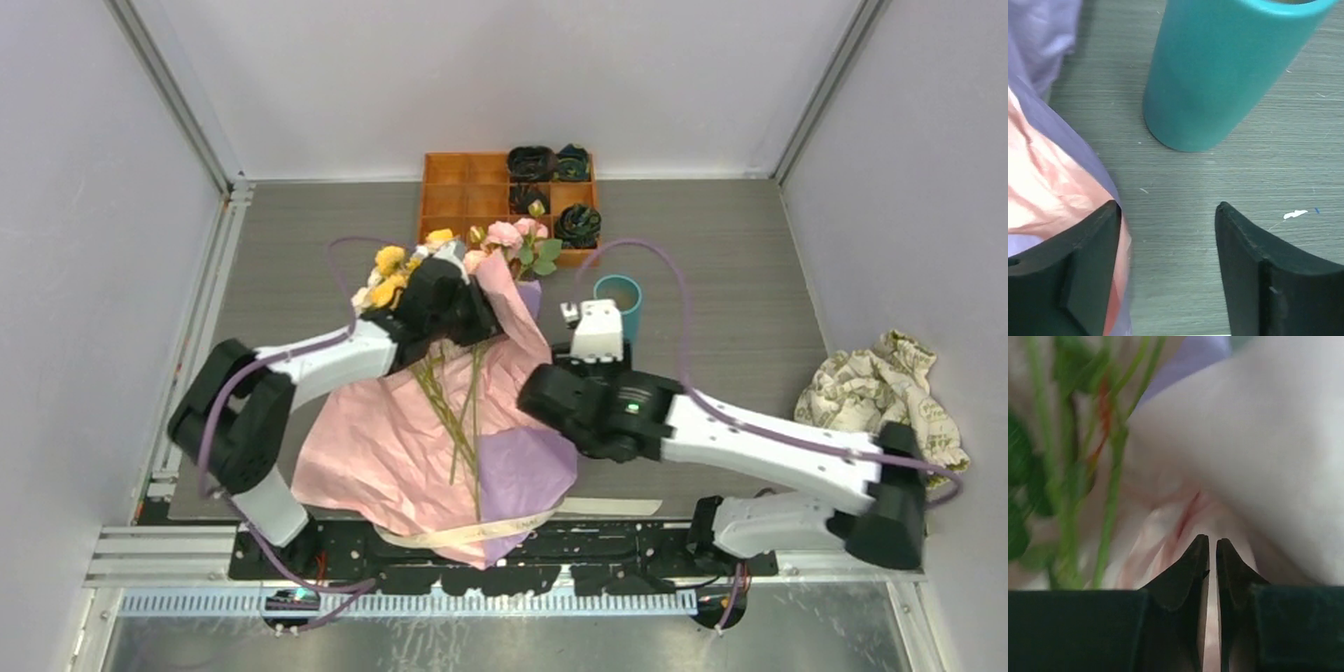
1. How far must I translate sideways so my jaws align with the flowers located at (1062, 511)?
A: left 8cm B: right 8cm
A
